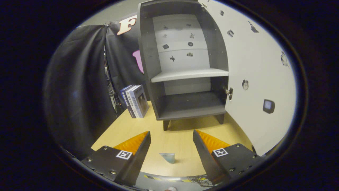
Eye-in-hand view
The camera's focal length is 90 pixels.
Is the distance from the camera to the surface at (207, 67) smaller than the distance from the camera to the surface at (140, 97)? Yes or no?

yes

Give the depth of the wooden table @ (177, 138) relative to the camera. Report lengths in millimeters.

415

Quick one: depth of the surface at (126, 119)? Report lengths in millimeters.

643

